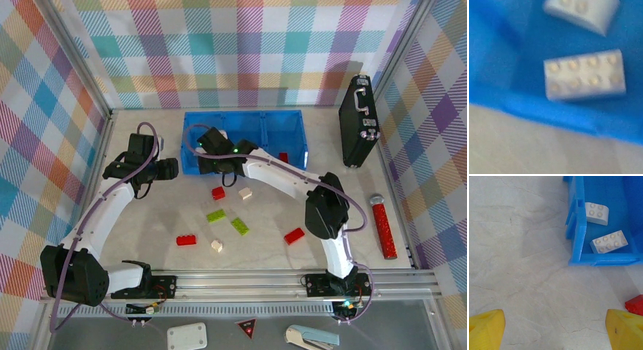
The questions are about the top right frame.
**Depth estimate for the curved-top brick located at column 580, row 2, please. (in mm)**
249

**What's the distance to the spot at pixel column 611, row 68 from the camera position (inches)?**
9.0

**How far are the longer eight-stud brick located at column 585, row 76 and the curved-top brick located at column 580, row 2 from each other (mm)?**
64

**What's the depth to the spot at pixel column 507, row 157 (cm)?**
25.8

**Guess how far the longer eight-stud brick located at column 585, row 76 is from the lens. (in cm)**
23.3

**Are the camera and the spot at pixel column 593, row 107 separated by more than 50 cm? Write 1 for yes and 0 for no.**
0

